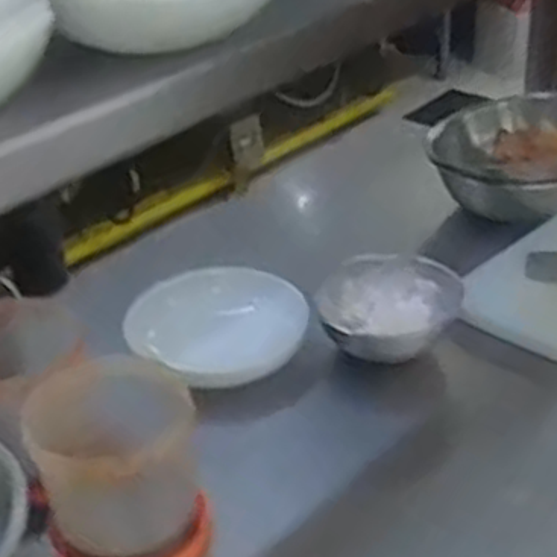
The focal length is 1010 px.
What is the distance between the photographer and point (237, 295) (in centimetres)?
122.6

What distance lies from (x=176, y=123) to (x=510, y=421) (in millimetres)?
547

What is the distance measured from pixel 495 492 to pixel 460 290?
26.8 centimetres

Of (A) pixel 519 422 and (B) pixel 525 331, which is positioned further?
(B) pixel 525 331

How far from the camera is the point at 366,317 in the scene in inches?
47.22

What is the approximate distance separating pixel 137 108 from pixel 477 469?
53.6 centimetres

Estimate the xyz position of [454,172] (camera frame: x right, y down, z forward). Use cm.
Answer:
(22.7, -13.6, 131.4)

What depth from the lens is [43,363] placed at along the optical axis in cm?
104.1

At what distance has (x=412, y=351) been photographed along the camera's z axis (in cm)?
108.5

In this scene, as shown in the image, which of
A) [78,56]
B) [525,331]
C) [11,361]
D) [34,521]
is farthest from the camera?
[525,331]

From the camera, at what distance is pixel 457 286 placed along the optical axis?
1.157 m

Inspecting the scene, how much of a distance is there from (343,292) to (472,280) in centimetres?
15.2

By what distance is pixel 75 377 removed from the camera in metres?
0.885

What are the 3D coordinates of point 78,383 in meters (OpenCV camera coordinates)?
(-0.176, 0.092, 0.883)

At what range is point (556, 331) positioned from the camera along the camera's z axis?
3.691 feet

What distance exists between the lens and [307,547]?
2.854 ft

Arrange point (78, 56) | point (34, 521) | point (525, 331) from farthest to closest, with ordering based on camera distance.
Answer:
point (525, 331) > point (34, 521) > point (78, 56)

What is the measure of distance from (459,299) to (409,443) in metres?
0.235

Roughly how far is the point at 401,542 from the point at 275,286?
0.408m

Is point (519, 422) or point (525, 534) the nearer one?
point (525, 534)

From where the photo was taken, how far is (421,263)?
3.848 ft

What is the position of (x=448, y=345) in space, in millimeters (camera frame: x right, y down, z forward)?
(187, 74, 1102)

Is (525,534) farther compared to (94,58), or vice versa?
(525,534)
